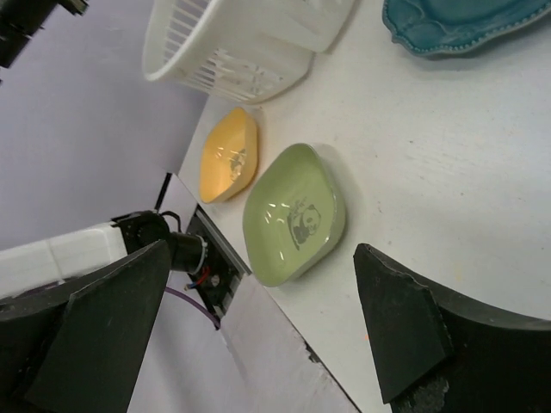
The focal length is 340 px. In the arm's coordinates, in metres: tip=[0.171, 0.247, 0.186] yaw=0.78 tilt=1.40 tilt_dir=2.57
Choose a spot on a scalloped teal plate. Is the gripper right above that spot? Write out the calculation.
Scalloped teal plate: at (427, 26)
Going straight down, the gripper lands at: (450, 293)
Offset right in the picture: about 0.036 m (as if seen from straight overhead; perspective puts the point's pixel left of the landing spot)
Offset up in the picture: about 0.228 m
Picture right, in the arm's axes = (cos(yaw), sin(yaw)) = (cos(0.78), sin(0.78)) = (0.711, 0.703)
Picture up, in the arm's axes = (-sin(yaw), cos(yaw)) = (-0.703, 0.711)
Move = offset right * picture right + offset up * picture up = 0.036 * (0.711, 0.703) + 0.228 * (-0.703, 0.711) = (-0.135, 0.187) m
New position = tip + move = (0.171, 0.247) + (-0.135, 0.187) = (0.036, 0.434) m
Length of the move = sqrt((-0.135)^2 + 0.187^2) = 0.231 m
Lined up (within 0.02 m)? 0.231 >= 0.02, so no
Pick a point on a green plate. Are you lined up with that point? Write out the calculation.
Green plate: at (295, 214)
Going straight down, the gripper lands at: (450, 293)
Offset right in the picture: about -0.163 m
Offset up in the picture: about 0.114 m
Picture right, in the arm's axes = (cos(yaw), sin(yaw)) = (cos(0.78), sin(0.78)) = (0.711, 0.703)
Picture up, in the arm's axes = (-sin(yaw), cos(yaw)) = (-0.703, 0.711)
Move = offset right * picture right + offset up * picture up = -0.163 * (0.711, 0.703) + 0.114 * (-0.703, 0.711) = (-0.196, -0.034) m
New position = tip + move = (0.171, 0.247) + (-0.196, -0.034) = (-0.025, 0.213) m
Length of the move = sqrt((-0.196)^2 + (-0.034)^2) = 0.199 m
Lined up (within 0.02 m)? 0.199 >= 0.02, so no
